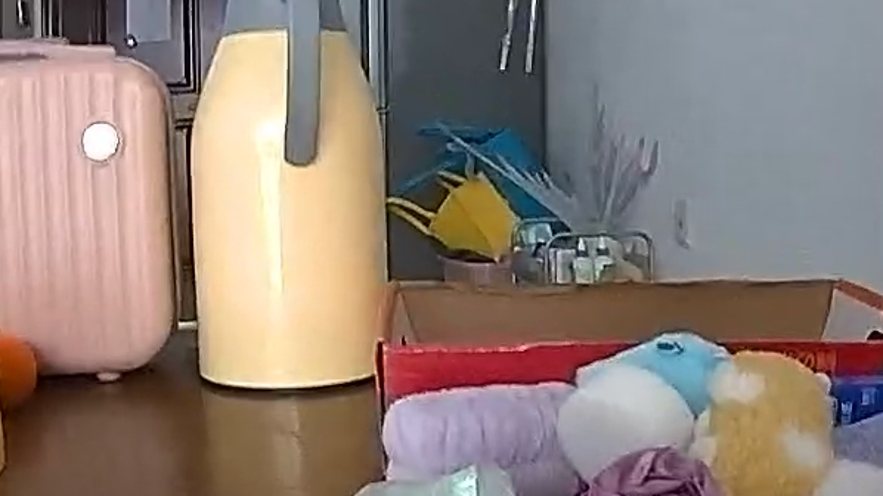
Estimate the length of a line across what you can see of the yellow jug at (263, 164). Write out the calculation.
Real size ≈ 13.4 cm
Edges: (189, 167), (382, 161)
Apparent size = √((382 − 189)² + (167 − 161)²) = 193 px
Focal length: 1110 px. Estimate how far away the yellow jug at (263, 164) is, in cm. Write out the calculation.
Distance = focal length × real size ÷ apparent size = 1110 × 13.4 ÷ 193 = 77.1 cm
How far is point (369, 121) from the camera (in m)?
0.753
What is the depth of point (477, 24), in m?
3.257
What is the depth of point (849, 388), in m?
0.528
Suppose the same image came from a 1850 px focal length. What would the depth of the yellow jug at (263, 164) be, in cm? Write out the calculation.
Distance = focal length × real size ÷ apparent size = 1850 × 13.4 ÷ 193 = 128.4 cm
